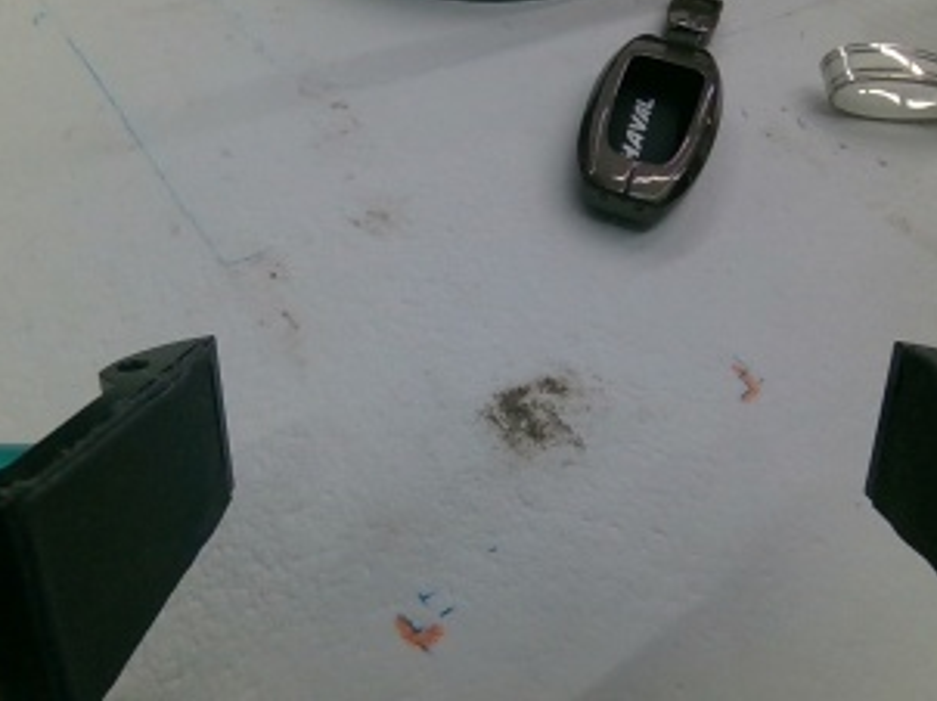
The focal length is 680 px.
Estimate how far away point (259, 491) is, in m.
0.142
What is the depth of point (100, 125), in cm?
20.8
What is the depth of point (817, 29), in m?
0.291
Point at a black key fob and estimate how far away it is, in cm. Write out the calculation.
Position in the image: (656, 97)
Endpoints: (597, 86), (717, 126)
Span in the image = sqrt((717 - 597)^2 + (126 - 86)^2) = 126 px
True span: about 4.0 cm
Distance = focal length * true span / span in the image = 680 * 4.0 / 126 = 21.6 cm
